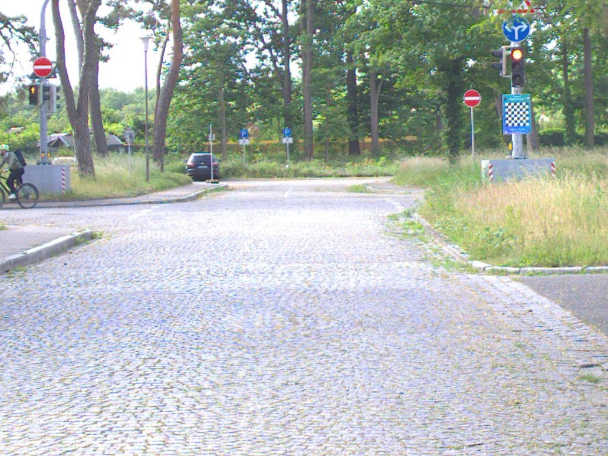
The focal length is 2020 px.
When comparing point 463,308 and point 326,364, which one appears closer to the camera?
point 326,364

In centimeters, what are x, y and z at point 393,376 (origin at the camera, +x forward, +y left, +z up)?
(1327, -58, -97)

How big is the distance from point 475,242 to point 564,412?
59.9 feet

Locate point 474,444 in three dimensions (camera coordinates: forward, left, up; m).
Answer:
(10.35, -0.87, -1.10)

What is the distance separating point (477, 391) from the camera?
1254 cm

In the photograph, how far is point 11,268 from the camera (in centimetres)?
2559

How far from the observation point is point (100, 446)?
10317 millimetres

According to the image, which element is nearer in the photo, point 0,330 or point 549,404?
point 549,404

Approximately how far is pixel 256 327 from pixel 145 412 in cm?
507

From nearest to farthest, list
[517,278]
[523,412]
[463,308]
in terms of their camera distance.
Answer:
[523,412] < [463,308] < [517,278]

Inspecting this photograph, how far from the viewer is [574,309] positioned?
61.5 feet

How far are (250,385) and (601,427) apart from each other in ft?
8.40

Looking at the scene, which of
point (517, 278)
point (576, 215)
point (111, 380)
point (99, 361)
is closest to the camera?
point (111, 380)

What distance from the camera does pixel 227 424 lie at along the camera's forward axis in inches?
433

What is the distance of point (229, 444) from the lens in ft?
33.7

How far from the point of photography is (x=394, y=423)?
36.4 feet

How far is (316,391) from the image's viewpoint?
40.7 feet

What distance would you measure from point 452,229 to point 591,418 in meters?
23.7

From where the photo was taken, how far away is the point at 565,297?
20094mm

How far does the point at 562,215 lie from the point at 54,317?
10.7 m

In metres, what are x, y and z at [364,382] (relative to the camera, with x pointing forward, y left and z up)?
(12.95, -0.39, -0.98)

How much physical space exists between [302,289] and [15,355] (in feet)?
19.4

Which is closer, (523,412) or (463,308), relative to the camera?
(523,412)
